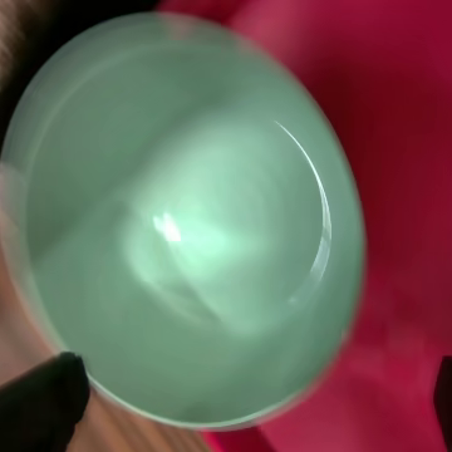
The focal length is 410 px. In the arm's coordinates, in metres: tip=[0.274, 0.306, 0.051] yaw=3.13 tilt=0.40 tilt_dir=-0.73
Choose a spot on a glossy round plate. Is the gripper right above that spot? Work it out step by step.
Glossy round plate: at (187, 245)
Where the gripper would land: (301, 300)
Gap right in the picture ≈ -0.044 m
Gap up in the picture ≈ 0.016 m
Picture right, in the arm's axes = (cos(yaw), sin(yaw)) = (cos(3.13), sin(3.13)) = (-1.000, 0.012)
Picture up, in the arm's axes = (-sin(yaw), cos(yaw)) = (-0.012, -1.000)
Move = gap right × picture right + gap up × picture up = -0.044 × (-1.000, 0.012) + 0.016 × (-0.012, -1.000) = (0.044, -0.017) m
Target = tip + move = (0.274, 0.306) + (0.044, -0.017) = (0.318, 0.289) m
Distance to move = √(0.044² + (-0.017)²) = 0.047 m
Lined up (within 0.02 m)? 0.047 ≥ 0.02, so no
